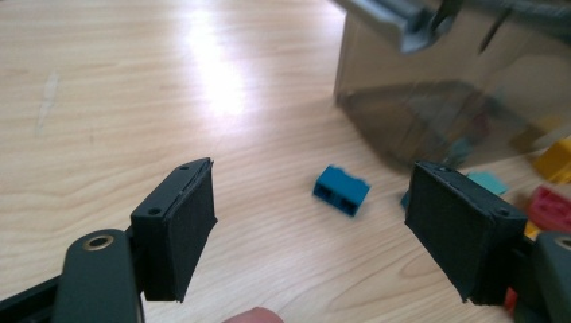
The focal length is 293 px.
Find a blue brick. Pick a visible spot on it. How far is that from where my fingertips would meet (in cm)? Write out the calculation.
Where the fingertips would meet: pixel (310, 180), depth ≈ 11.4 cm
Blue brick: pixel (341, 188), depth ≈ 18.7 cm
Ahead = object depth − fingertip depth = 18.7 − 11.4 = 7.3 cm
Right of the fingertips ≈ 2.6 cm
Down from the fingertips ≈ 1.0 cm
Straight-line distance = √(ahead² + right² + down²) = √(7.3² + 2.6² + 1.0²) = 7.8 cm
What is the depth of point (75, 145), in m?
0.205
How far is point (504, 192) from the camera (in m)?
0.225
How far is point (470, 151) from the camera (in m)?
0.212
